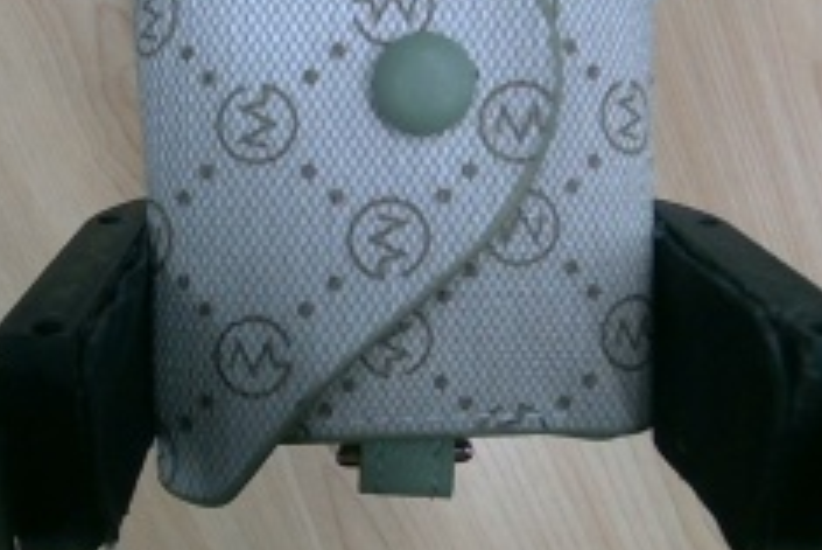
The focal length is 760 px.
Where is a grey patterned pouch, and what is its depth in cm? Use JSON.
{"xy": [393, 113], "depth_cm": 7.0}
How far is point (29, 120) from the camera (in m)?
0.23
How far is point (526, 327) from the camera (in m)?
0.07
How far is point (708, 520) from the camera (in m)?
0.28
